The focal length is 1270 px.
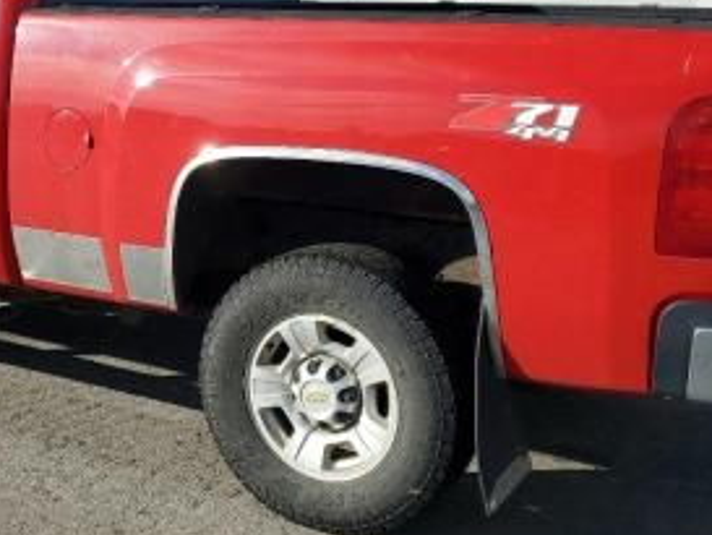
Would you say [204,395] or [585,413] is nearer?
[204,395]

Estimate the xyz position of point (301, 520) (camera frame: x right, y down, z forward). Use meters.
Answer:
(-0.17, 0.74, 3.81)

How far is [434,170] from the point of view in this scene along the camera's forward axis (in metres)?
3.39

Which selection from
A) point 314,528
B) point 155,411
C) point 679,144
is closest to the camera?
point 679,144

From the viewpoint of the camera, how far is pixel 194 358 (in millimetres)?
5392

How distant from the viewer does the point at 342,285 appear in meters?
3.63

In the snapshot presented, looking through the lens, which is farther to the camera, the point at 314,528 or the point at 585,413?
the point at 585,413

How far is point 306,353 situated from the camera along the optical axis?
3765 millimetres

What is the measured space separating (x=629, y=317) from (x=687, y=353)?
16cm

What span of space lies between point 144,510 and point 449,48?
1.67 m

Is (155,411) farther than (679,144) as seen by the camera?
Yes

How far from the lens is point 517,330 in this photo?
3448mm

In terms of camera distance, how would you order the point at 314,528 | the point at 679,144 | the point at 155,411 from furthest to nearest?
the point at 155,411
the point at 314,528
the point at 679,144

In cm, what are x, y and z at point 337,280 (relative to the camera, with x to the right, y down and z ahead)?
(-5, 4, 364)

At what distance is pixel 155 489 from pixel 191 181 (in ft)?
3.29

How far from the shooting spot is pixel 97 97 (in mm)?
3862

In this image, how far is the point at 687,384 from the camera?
10.8ft

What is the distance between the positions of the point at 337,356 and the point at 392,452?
31 centimetres

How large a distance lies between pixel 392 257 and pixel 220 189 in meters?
0.56

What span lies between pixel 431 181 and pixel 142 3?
1595 millimetres

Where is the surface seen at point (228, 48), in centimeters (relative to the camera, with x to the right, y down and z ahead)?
(-37, -63, 363)

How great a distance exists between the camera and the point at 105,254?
4.00 meters

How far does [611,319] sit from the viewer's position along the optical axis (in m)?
3.33
